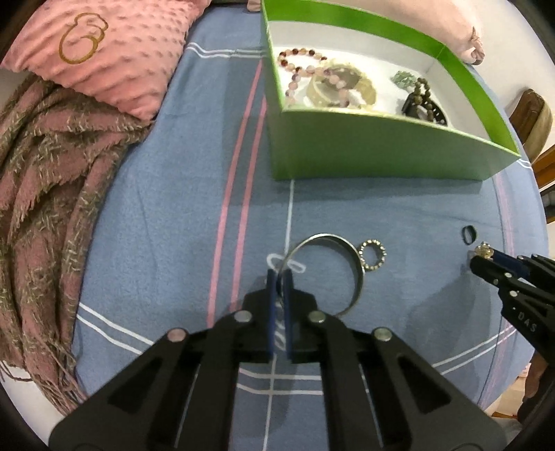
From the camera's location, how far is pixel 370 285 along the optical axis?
0.449ft

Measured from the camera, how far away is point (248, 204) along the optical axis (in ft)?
0.483

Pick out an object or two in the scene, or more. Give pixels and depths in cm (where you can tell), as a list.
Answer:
- green box (364,146): 11.3 cm
- fringed pink-brown throw (45,194)
- silver bangle (359,273)
- dark ring (468,234)
- small rhinestone ring (373,255)
- pink dotted pillow (103,52)

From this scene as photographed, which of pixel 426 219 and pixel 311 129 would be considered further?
pixel 426 219

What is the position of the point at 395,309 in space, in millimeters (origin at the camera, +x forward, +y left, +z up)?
(133, -89, -66)

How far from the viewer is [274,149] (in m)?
0.122

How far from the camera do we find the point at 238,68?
187mm

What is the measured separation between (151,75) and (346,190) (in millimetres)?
199

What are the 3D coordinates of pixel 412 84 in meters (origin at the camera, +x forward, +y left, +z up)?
(0.194, -0.178, 0.179)

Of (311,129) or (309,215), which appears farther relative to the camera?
(309,215)

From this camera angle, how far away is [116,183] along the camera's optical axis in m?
0.145

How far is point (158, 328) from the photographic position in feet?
0.393

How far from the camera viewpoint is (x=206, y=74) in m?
0.183

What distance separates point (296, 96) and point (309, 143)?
10.0 cm

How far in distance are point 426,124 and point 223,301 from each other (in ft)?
0.537

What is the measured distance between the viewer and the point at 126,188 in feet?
0.473

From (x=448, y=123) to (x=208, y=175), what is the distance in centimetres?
29.7

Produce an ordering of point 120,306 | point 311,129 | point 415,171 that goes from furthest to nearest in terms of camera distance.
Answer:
point 415,171 > point 120,306 > point 311,129
